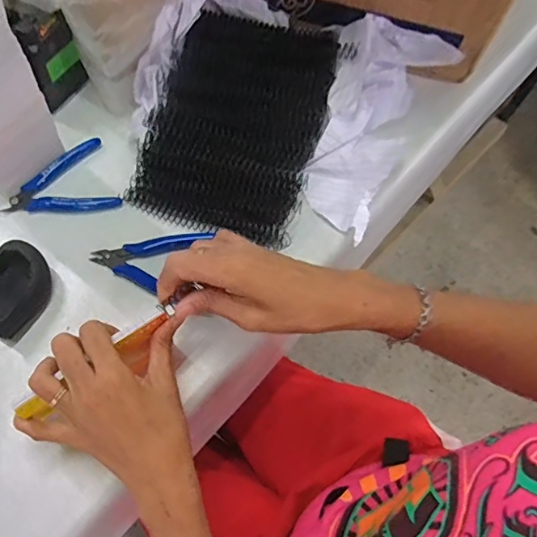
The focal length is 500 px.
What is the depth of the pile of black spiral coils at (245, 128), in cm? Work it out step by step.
Opposite edges: (263, 22), (205, 229)
Actual size ≈ 22.5 cm
Size in pixels = sqrt((263 - 205)^2 + (229 - 22)^2) = 215 px
Distance = focal length * actual size / size in pixels = 500 * 22.5 / 215 = 52.3 cm
